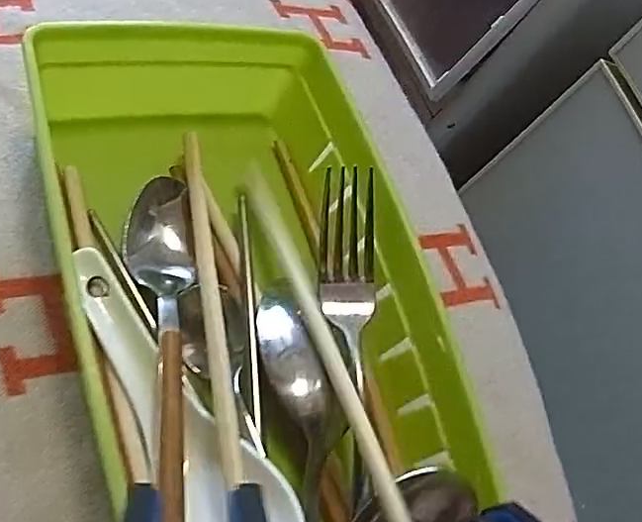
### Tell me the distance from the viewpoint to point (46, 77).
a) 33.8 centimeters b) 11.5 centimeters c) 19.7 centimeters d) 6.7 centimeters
c) 19.7 centimeters

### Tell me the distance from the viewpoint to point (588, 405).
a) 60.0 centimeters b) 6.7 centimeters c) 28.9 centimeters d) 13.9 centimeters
a) 60.0 centimeters

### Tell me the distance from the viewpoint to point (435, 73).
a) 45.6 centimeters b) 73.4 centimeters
b) 73.4 centimeters

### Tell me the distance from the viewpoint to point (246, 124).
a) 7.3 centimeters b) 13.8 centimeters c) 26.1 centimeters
c) 26.1 centimeters

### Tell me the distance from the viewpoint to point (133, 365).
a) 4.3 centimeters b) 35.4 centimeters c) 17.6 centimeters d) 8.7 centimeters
c) 17.6 centimeters

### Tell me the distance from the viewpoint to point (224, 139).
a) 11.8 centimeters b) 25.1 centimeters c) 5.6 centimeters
b) 25.1 centimeters

